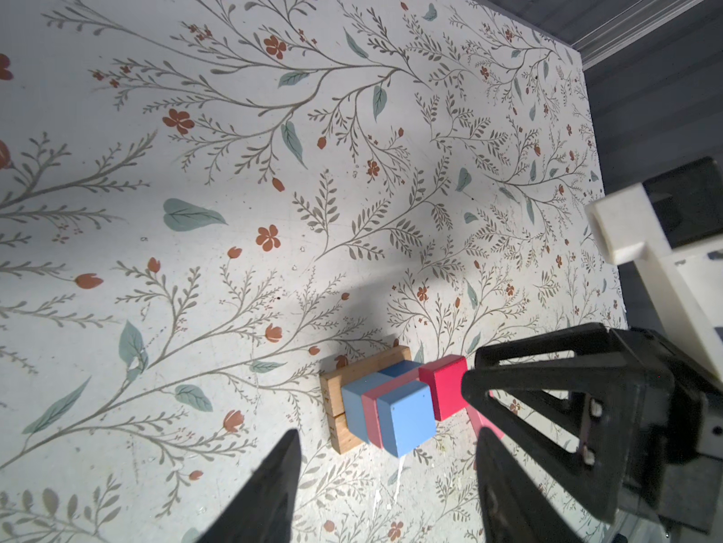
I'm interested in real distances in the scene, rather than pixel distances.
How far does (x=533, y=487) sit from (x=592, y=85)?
73.6 centimetres

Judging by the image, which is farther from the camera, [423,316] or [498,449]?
[423,316]

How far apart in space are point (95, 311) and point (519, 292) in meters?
0.38

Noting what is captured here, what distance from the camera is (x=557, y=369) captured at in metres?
0.13

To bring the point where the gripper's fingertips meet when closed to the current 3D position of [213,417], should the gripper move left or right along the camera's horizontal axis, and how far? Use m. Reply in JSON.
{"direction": "left", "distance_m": 0.095}

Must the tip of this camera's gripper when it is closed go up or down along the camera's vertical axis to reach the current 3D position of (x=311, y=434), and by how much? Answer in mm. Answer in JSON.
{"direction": "down", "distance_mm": 56}

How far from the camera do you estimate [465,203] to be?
0.32m

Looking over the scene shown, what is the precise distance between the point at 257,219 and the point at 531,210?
349 mm

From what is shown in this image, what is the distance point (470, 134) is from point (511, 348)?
0.801 feet

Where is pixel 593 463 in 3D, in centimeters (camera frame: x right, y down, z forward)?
(10.3, 7.9, 12.6)

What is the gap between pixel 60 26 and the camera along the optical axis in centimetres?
17.3

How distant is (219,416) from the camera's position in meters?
0.19

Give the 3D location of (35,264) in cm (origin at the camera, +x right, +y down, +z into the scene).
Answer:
(-15.6, -0.3, 16.1)

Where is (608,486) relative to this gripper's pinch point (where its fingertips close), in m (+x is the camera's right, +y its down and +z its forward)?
(0.098, 0.035, 0.027)

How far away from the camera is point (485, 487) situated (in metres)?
0.09

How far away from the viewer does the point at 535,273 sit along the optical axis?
1.251ft

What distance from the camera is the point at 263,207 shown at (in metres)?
0.22

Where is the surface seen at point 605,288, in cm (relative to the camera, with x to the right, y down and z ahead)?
(42.0, 2.7, 48.8)

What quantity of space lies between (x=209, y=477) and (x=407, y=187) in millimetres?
248

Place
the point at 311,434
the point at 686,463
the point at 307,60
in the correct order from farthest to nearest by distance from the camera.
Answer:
the point at 307,60
the point at 311,434
the point at 686,463

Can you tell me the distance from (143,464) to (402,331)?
184 mm

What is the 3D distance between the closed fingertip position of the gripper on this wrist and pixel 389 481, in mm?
189

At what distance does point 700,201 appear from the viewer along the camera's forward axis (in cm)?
11.6

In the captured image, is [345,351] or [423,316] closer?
[345,351]

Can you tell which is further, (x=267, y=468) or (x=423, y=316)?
(x=423, y=316)

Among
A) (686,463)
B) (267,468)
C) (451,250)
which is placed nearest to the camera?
(267,468)

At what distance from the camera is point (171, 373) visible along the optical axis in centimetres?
18.3
